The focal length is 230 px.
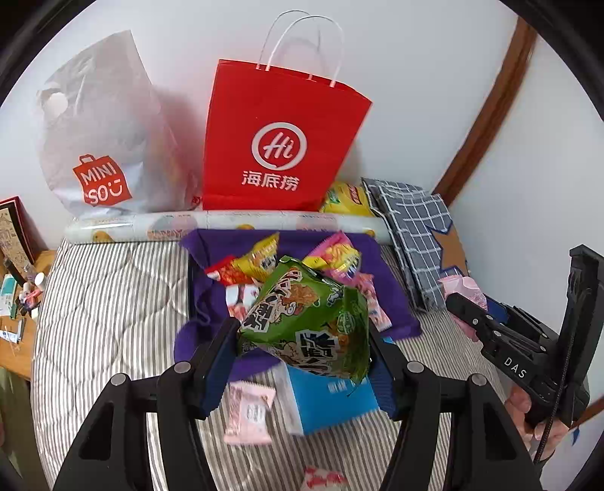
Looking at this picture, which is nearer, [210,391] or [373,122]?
[210,391]

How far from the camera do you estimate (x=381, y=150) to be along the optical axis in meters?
0.501

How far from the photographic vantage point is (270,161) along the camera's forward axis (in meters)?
0.344

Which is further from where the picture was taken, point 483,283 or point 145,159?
point 483,283

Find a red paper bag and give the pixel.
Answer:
(279,140)

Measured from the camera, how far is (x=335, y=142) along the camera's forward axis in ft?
1.086

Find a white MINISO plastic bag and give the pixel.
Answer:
(106, 151)

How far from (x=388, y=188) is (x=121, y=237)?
0.562 metres

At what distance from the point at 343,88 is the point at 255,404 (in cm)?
48.5

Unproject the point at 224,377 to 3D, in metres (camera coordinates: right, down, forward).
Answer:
(-0.031, 0.048, 0.086)

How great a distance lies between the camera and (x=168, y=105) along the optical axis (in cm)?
29.0

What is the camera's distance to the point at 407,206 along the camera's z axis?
524mm

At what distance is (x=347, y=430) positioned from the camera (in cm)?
24.1

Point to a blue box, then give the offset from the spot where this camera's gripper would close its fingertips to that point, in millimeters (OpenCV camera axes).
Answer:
(332, 400), offset (36, 111, 81)

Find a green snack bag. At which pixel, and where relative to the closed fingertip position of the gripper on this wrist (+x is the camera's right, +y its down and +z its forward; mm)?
(306,321), offset (4, -9, -33)

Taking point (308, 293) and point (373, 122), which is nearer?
point (308, 293)

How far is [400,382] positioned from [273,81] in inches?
13.11

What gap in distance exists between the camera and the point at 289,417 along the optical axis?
0.218 m

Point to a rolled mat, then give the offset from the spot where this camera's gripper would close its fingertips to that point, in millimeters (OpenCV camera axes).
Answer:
(227, 223), offset (-111, -95, 216)

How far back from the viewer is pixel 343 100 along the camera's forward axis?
271mm

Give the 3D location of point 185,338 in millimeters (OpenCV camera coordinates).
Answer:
(-123, 83, 224)

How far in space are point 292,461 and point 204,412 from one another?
0.231 m
